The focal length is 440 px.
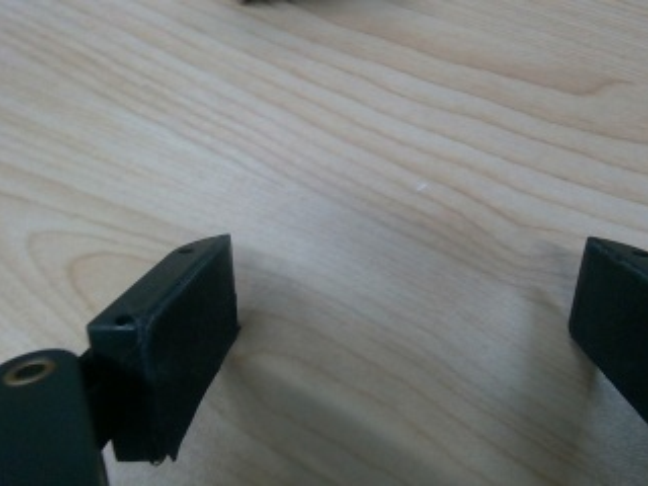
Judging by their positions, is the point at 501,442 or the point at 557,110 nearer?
the point at 501,442

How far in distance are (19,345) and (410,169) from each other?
0.105 m

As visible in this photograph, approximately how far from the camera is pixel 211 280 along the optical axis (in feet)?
0.264

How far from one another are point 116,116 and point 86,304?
0.201 feet

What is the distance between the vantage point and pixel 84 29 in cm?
16.1

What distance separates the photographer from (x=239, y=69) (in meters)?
0.146

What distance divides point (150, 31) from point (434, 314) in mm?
137

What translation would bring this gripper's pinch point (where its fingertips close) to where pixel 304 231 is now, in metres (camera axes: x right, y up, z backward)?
(-0.023, 0.009, -0.004)

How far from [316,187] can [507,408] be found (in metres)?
0.072

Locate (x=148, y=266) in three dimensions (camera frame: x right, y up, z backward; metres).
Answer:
(-0.044, -0.006, -0.114)

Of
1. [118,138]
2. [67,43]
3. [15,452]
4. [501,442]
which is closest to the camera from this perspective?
[15,452]

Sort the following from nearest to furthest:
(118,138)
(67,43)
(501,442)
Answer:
(501,442) → (118,138) → (67,43)

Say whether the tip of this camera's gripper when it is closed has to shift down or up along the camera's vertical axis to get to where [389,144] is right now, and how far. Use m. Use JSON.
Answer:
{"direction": "up", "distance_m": 0.035}

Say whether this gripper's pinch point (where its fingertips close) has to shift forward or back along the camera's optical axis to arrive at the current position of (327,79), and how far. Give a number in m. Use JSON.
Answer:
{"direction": "forward", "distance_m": 0.029}

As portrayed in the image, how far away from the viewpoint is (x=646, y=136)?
4.77 inches

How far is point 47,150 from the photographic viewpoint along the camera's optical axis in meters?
0.135

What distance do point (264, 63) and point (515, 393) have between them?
123mm

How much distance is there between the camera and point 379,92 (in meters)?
0.137

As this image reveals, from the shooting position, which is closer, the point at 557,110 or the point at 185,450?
the point at 185,450

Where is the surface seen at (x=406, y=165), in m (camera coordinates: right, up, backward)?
(0.023, 0.022, -0.123)

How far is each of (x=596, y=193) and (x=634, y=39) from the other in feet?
0.226

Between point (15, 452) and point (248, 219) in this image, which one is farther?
point (248, 219)

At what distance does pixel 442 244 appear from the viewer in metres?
0.110

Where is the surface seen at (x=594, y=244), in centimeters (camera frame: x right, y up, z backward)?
(5.2, 0.0, -8.0)

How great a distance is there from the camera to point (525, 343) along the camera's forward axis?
0.318 ft

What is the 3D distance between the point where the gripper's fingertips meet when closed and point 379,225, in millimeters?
12

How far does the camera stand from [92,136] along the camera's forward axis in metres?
0.136
